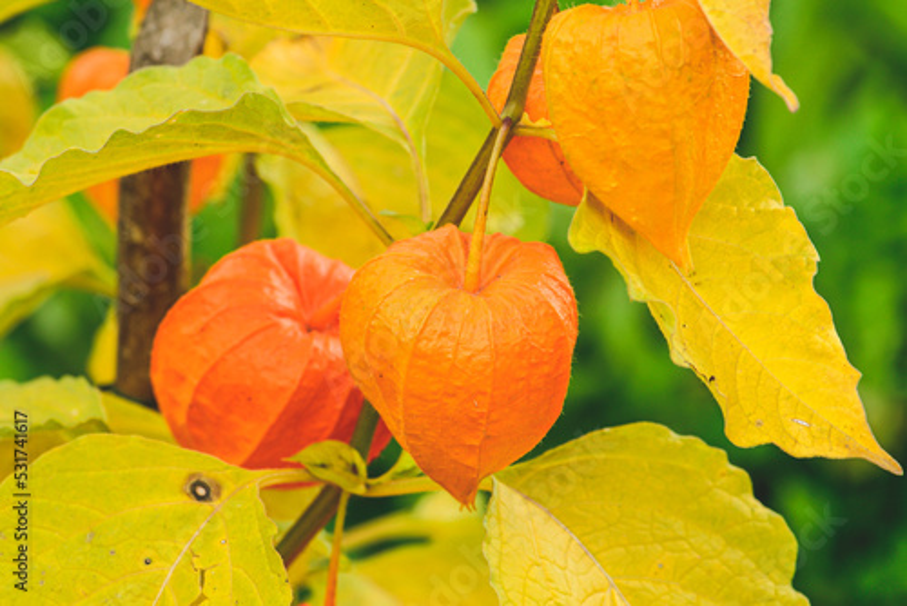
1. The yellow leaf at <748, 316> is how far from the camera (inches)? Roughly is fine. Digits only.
12
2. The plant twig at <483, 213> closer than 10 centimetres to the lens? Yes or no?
No.
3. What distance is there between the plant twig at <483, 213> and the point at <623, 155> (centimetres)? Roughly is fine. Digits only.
3
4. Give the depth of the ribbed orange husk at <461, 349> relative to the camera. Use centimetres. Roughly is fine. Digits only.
29
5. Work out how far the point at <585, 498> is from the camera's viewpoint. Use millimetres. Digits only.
360
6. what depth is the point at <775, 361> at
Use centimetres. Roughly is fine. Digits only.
31
